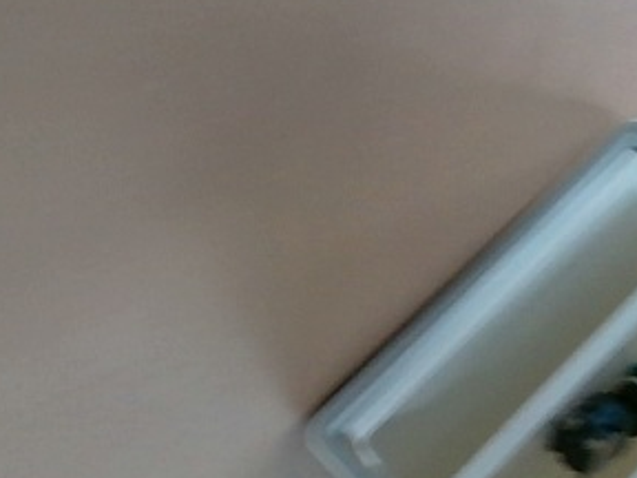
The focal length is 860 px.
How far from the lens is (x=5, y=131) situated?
0.28 meters

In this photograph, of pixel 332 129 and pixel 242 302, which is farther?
pixel 242 302

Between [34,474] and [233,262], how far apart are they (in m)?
0.13

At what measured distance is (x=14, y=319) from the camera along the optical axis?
32.1cm

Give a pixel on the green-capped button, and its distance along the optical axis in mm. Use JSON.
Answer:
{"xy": [607, 410], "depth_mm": 516}

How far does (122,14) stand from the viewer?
0.28 metres

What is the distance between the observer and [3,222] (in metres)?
0.29

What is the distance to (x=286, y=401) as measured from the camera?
48.1 centimetres

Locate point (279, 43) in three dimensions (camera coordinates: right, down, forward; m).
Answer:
(-0.015, -0.075, 0.331)

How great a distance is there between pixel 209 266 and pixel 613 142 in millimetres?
290

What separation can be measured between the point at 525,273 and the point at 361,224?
5.28 inches

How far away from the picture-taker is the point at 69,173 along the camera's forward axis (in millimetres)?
301

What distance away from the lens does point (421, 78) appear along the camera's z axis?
1.305 ft

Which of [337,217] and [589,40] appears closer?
[337,217]

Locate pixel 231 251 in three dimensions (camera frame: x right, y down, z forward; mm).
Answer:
(-39, 5, 380)

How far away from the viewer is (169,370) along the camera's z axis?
40.0cm

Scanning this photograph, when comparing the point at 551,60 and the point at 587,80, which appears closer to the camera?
the point at 551,60

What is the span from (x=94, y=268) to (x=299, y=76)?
0.11 meters
